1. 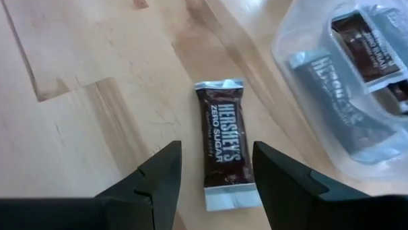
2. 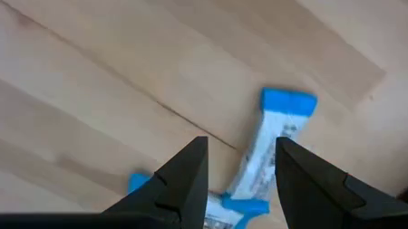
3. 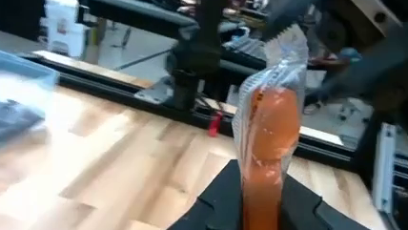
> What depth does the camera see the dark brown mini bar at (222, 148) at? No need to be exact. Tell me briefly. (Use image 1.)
Somewhere near 130 millimetres.
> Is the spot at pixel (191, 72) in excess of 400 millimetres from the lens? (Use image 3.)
yes
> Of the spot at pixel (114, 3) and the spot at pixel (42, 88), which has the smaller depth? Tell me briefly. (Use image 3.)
Should be the spot at pixel (42, 88).
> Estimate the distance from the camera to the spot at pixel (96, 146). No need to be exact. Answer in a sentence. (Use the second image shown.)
I'd say 213 millimetres.
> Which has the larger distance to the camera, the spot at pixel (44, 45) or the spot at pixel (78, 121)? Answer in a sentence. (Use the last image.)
My answer is the spot at pixel (44, 45).
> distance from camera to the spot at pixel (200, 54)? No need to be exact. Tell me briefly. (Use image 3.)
528 millimetres from the camera.
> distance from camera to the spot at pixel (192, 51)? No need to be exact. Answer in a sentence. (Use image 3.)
The spot at pixel (192, 51) sits about 521 millimetres away.
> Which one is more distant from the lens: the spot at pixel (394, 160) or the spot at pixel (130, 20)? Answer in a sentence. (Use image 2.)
The farther one is the spot at pixel (394, 160).
